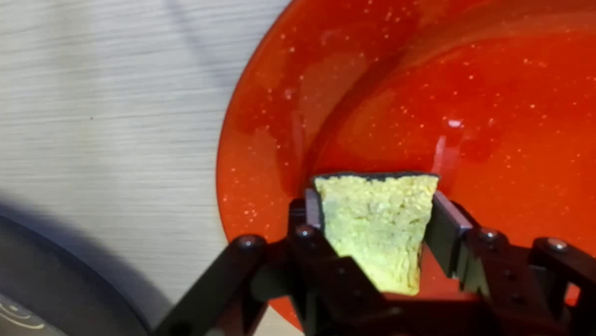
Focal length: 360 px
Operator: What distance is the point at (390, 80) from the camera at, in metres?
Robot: 0.139
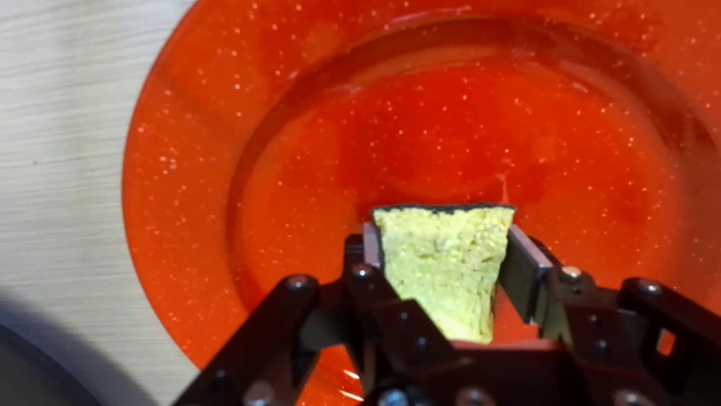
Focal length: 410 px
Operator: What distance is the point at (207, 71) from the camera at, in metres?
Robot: 0.133
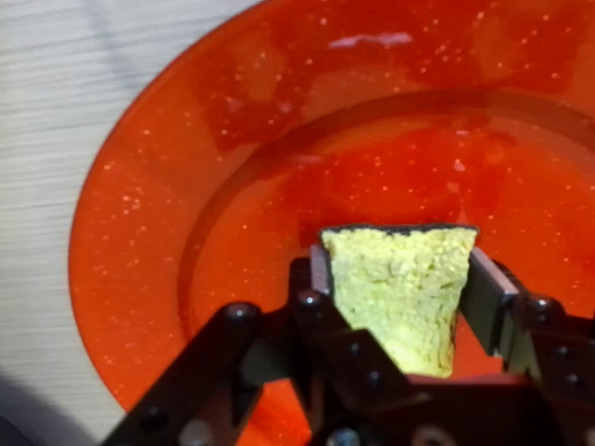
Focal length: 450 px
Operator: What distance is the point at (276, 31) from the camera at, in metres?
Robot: 0.120
